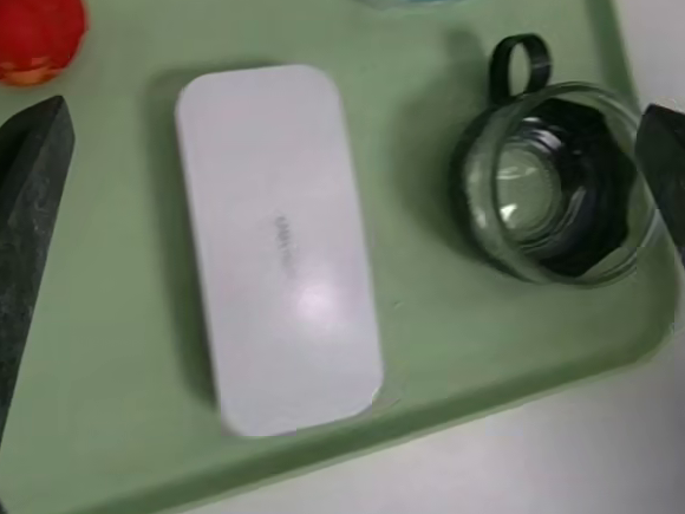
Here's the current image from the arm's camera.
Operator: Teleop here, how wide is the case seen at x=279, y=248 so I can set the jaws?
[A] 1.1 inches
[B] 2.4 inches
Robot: B
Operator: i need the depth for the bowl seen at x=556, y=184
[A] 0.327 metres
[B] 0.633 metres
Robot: A
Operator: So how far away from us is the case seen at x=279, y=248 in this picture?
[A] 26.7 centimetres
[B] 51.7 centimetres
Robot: A
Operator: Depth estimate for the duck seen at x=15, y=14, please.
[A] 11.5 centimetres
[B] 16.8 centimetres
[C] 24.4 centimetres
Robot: C
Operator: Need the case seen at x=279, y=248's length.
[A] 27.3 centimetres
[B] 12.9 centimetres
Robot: B
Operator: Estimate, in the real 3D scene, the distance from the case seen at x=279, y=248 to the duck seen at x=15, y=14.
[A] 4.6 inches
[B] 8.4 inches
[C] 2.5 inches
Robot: A
